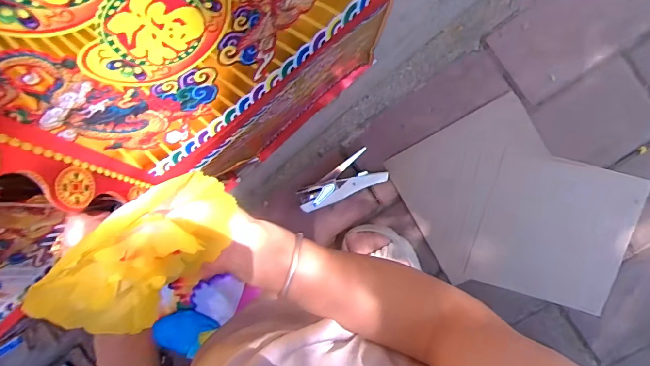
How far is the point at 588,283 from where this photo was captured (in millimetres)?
636

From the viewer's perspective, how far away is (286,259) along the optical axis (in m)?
0.336

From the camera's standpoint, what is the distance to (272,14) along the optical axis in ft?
0.841

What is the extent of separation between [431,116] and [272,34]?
17.60 inches

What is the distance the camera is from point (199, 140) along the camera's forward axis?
32.6cm

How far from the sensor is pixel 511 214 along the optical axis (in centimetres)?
64.2

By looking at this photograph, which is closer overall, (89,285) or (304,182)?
(89,285)

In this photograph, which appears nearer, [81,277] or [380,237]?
[81,277]

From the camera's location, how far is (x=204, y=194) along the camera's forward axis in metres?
0.292

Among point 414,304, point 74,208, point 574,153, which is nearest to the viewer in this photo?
point 74,208

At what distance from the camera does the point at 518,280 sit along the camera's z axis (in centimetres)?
65.0

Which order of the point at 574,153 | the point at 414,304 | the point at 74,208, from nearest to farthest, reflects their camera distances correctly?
1. the point at 74,208
2. the point at 414,304
3. the point at 574,153

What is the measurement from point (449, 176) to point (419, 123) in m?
0.109

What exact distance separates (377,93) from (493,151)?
0.737 ft

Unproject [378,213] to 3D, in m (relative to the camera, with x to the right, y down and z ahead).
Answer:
(0.100, 0.058, 0.690)

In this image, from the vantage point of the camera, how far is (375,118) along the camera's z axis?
2.194 ft

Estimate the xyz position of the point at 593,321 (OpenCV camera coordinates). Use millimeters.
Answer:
(468, 242, 643)

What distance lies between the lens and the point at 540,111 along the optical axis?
61.8 centimetres

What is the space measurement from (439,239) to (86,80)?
587 millimetres

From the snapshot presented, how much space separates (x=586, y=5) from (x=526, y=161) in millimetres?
260

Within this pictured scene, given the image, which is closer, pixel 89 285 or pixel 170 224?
pixel 89 285

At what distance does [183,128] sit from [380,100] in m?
0.429

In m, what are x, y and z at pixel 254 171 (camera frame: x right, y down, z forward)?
(-0.119, -0.019, 0.621)
